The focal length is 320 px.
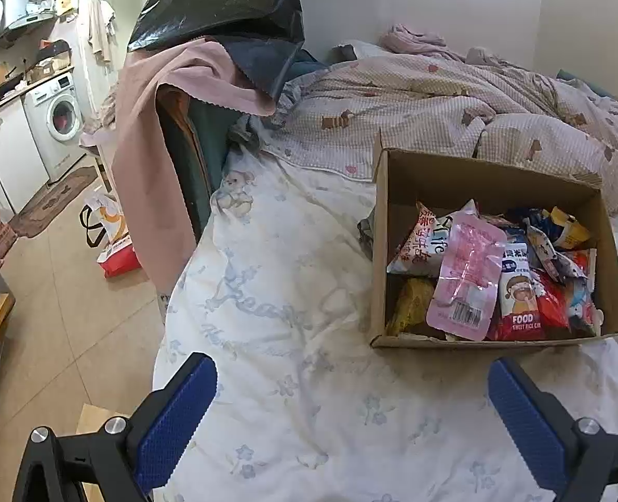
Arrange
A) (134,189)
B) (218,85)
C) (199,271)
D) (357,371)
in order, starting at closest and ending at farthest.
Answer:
1. (357,371)
2. (199,271)
3. (218,85)
4. (134,189)

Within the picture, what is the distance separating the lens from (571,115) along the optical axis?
51.2cm

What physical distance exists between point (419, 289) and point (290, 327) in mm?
144

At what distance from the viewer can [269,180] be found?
0.58 metres

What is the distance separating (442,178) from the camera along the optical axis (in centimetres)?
32.3

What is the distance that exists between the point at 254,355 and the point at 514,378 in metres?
0.27

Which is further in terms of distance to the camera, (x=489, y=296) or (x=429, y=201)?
(x=429, y=201)

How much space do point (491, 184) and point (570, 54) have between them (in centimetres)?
173.9

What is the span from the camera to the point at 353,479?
214mm

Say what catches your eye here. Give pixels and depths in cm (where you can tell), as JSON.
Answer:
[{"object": "washing machine", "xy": [57, 113]}, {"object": "pink packet", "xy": [464, 275], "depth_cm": 25.1}, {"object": "white floral sheet", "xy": [296, 348], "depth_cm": 31.8}, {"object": "rumpled checked duvet", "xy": [453, 103], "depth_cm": 56.4}, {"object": "open cardboard box", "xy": [613, 275], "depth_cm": 23.4}]

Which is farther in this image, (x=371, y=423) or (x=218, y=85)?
(x=218, y=85)

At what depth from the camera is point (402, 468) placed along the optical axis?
21.7 cm

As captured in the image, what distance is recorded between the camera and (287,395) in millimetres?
278

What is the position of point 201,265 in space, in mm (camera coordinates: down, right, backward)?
(19, -152, -434)

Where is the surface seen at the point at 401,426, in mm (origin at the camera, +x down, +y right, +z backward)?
(159, 80, -248)

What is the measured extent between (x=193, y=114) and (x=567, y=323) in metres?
0.58

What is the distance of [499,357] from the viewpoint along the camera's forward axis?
28.7 cm

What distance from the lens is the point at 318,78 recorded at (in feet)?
2.50
